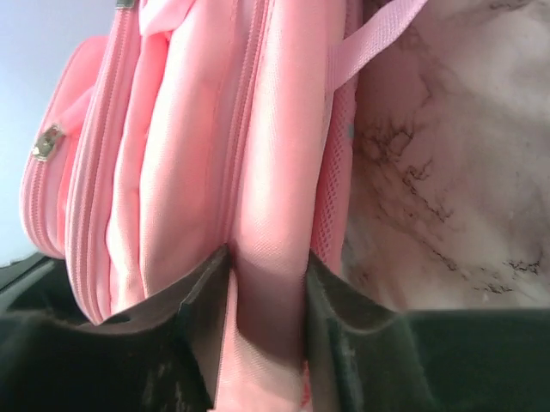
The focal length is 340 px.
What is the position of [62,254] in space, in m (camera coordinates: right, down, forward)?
(-0.119, 0.025, 0.184)

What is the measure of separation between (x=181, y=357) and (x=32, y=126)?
65.6 cm

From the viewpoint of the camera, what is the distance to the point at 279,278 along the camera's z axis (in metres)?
0.120

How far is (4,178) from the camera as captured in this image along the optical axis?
0.602 metres

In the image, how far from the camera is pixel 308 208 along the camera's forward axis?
0.121 meters

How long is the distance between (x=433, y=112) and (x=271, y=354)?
15.0cm

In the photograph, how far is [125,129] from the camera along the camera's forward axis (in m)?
0.149

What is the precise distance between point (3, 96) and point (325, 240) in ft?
2.094

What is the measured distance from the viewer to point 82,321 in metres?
0.256

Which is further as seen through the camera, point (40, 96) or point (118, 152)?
point (40, 96)

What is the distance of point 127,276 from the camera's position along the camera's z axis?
149 mm

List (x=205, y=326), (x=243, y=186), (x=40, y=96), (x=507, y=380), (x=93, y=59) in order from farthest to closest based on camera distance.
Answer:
(x=40, y=96), (x=93, y=59), (x=243, y=186), (x=205, y=326), (x=507, y=380)

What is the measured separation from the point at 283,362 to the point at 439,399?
0.347 feet

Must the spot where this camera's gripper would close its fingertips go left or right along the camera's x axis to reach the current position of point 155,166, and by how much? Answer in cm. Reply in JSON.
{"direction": "left", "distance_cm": 4.2}

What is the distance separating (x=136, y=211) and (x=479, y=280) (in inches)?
6.50

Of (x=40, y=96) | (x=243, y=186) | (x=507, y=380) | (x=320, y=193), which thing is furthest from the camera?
(x=40, y=96)

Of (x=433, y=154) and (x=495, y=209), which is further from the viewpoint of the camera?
(x=433, y=154)

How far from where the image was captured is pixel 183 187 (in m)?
0.133

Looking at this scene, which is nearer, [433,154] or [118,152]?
[118,152]

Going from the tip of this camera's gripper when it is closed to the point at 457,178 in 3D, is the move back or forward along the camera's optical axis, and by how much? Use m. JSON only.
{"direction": "forward", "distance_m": 0.022}

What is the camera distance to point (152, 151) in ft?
0.445

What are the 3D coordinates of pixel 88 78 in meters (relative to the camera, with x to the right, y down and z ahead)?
(-0.102, -0.070, 0.180)

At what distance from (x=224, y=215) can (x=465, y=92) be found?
127mm

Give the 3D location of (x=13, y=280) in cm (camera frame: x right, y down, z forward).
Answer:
(-16.6, 4.5, 20.9)

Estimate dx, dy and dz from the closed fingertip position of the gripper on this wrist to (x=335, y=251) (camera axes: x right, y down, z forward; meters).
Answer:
(0.033, 0.000, 0.007)

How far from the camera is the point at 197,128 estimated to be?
133 mm

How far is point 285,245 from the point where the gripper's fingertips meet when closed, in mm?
34
